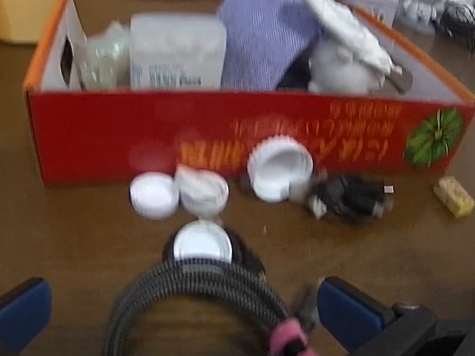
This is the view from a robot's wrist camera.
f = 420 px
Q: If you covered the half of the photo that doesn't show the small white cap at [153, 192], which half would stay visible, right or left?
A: left
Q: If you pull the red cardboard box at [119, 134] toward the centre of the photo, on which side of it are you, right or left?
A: right
